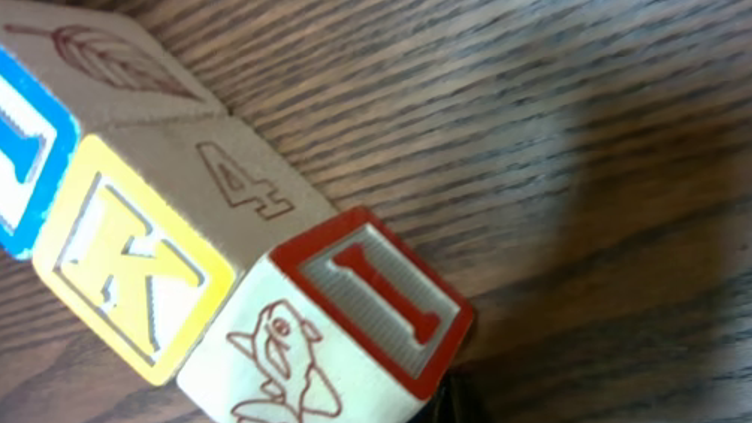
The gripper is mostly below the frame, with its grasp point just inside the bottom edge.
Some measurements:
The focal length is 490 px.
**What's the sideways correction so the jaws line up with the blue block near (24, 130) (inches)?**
Left: 2.5 in.

